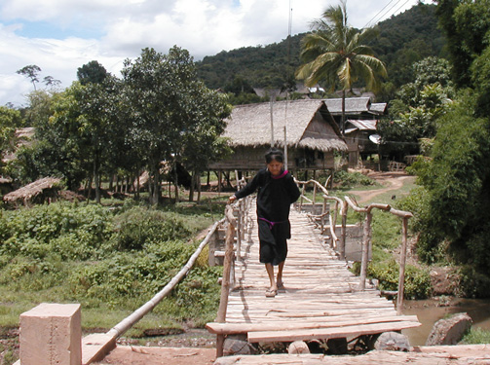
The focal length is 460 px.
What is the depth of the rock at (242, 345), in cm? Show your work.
Endpoints: (223, 351), (257, 350)
Actual size ≈ 25.3 cm
Apparent size = √((257 - 223)² + (351 - 350)²) = 34 px
Depth = focal length × actual size / apparent size = 460 × 25.3 / 34 = 342.3 cm
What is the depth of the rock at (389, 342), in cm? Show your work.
Endpoints: (373, 344), (410, 345)
Actual size ≈ 25.9 cm
Apparent size = √((410 - 373)² + (345 - 344)²) = 37 px
Depth = focal length × actual size / apparent size = 460 × 25.9 / 37 = 322.0 cm
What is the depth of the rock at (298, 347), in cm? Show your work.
Endpoints: (287, 350), (309, 349)
Actual size ≈ 15.0 cm
Apparent size = √((309 - 287)² + (350 - 349)²) = 22 px
Depth = focal length × actual size / apparent size = 460 × 15.0 / 22 = 313.6 cm
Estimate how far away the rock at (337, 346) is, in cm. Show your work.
Endpoints: (326, 344), (347, 344)
Actual size ≈ 18.1 cm
Apparent size = 347 - 326 = 21 px
Depth = focal length × actual size / apparent size = 460 × 18.1 / 21 = 396.5 cm
